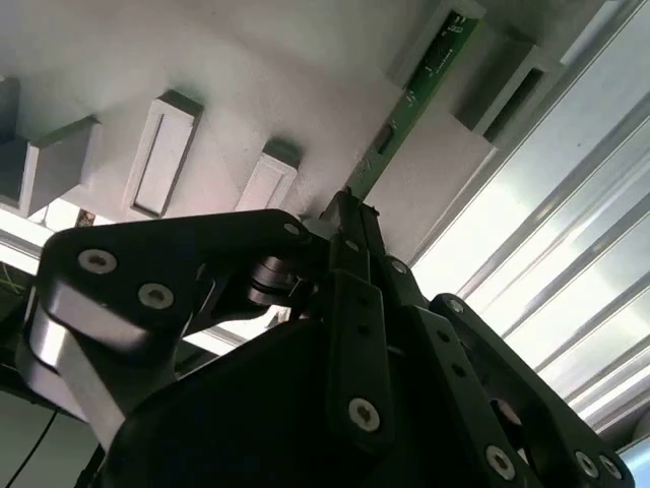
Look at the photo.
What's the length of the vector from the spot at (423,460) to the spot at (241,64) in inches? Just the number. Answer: 6.0
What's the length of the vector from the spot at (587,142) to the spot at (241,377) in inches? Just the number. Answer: 7.5
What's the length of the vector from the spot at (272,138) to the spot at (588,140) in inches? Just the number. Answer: 5.7
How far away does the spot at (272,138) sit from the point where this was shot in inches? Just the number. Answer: 7.0
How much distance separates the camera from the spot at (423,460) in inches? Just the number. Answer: 2.8
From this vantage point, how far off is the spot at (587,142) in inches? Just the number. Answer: 7.2
